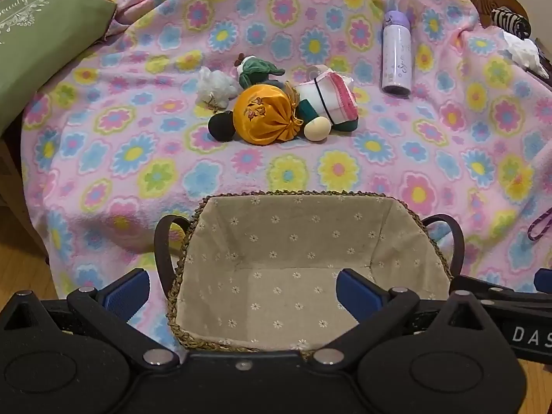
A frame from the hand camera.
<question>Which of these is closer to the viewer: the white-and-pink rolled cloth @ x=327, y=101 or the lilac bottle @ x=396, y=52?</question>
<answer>The white-and-pink rolled cloth.</answer>
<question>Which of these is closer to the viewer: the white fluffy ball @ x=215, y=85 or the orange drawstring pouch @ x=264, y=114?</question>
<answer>The orange drawstring pouch.</answer>
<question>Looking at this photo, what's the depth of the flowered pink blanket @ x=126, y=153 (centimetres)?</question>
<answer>37.7 cm.</answer>
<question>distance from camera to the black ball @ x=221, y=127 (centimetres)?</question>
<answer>37.7 cm.</answer>
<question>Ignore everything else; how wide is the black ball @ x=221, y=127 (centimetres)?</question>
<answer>3.5 cm.</answer>
